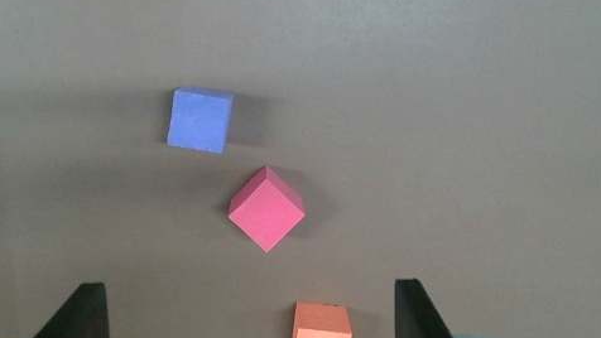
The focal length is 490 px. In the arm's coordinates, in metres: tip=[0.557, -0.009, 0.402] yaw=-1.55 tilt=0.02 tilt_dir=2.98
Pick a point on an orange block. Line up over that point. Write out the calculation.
Orange block: at (322, 331)
Where the gripper would land: (273, 112)
Offset right in the image ≈ 0.052 m
Offset up in the image ≈ -0.243 m
Image right, in the arm's axes = (cos(yaw), sin(yaw)) = (cos(-1.55), sin(-1.55)) = (0.021, -1.000)
Image up, in the arm's axes = (-sin(yaw), cos(yaw)) = (1.000, 0.021)
Move = offset right × image right + offset up × image up = 0.052 × (0.021, -1.000) + (-0.243) × (1.000, 0.021) = (-0.242, -0.057) m
Goal = tip + move = (0.557, -0.009) + (-0.242, -0.057) = (0.315, -0.066) m
Distance to move = √((-0.242)² + (-0.057)²) = 0.249 m
Lined up to begin with (within 0.02 m)? 0.249 ≥ 0.02, so no
